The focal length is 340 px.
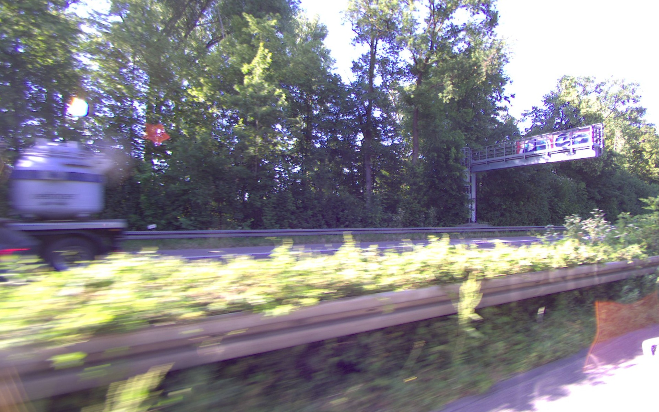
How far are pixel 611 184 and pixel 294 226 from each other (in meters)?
45.5

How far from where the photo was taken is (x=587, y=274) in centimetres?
501

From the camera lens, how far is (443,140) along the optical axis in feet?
91.5

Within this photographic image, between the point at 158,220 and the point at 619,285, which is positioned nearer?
the point at 619,285

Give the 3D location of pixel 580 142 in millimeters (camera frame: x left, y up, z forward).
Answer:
(-15669, 3980, 21324)

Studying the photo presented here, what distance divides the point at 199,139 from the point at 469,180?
21.5 meters

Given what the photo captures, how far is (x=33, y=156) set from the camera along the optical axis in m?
8.33

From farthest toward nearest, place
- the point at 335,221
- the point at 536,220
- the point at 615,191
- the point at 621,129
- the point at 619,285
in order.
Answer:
the point at 621,129, the point at 615,191, the point at 536,220, the point at 335,221, the point at 619,285

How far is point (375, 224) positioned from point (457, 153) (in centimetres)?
976

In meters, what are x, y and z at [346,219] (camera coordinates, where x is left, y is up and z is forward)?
(-0.95, -0.70, 22.77)

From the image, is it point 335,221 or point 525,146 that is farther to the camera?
point 525,146

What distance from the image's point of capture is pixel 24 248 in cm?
495

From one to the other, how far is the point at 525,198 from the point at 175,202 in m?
32.0

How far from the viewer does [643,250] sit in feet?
21.9

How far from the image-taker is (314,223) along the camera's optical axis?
70.7ft

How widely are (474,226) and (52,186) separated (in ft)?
80.1

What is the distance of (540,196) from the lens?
34917mm

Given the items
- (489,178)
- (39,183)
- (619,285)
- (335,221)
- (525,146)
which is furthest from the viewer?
(489,178)

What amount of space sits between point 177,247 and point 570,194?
41674 millimetres

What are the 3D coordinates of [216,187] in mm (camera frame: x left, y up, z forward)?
(6171, 1062, 18031)

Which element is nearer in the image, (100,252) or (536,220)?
(100,252)

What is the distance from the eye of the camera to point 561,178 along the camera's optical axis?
35587mm

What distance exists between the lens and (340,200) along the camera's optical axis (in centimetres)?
2280
